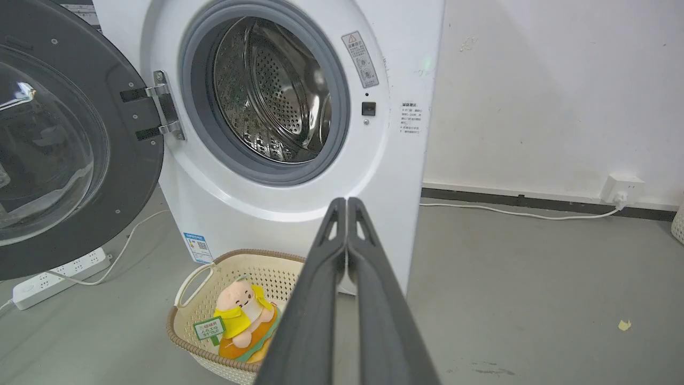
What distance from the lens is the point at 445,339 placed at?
0.567 meters

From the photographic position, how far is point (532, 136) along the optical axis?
83.4 centimetres

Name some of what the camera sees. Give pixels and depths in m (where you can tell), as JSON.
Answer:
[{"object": "socket", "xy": [622, 187], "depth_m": 0.801}, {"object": "white power strip", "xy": [64, 269]}]

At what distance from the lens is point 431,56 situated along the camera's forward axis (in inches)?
13.62

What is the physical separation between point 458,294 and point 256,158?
0.606 metres

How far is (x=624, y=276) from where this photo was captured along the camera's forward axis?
2.186ft

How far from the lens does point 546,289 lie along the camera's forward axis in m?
0.655

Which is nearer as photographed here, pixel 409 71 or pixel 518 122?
pixel 409 71

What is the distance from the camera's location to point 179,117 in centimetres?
53.1

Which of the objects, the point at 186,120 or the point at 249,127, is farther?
the point at 249,127

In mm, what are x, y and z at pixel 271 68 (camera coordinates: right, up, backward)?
(-201, 350, -756)

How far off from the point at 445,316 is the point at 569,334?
26.4cm

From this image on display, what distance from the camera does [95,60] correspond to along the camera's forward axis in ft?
1.330

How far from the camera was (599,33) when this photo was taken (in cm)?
66.5

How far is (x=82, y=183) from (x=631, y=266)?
4.313 ft

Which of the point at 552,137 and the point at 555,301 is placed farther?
the point at 552,137

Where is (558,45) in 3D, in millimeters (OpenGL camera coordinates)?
(604, 399, -704)

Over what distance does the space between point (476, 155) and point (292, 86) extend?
2.178ft
